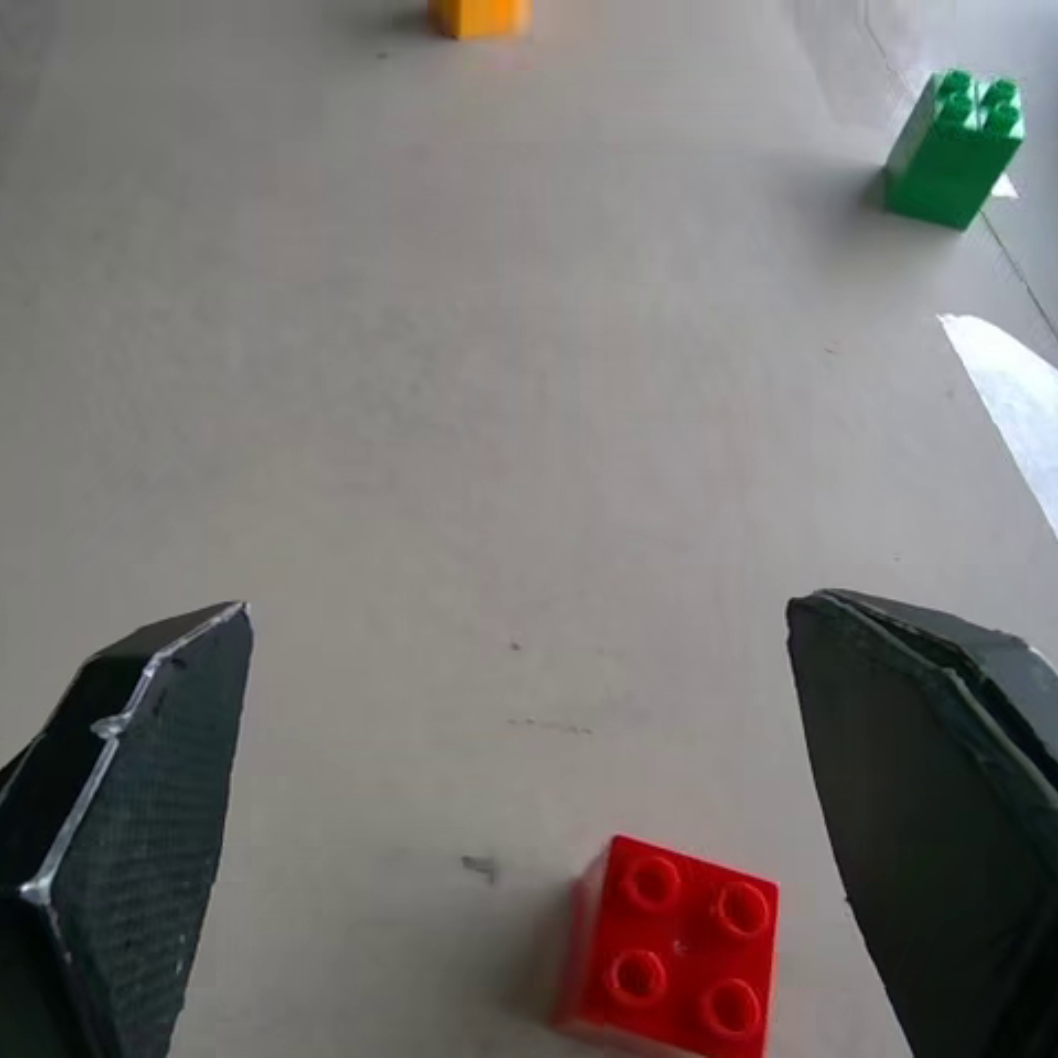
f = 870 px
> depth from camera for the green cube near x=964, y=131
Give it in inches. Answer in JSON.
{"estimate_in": 11.4}
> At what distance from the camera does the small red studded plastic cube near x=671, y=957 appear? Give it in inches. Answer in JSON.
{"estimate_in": 5.9}
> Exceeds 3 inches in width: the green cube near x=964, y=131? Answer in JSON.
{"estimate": false}
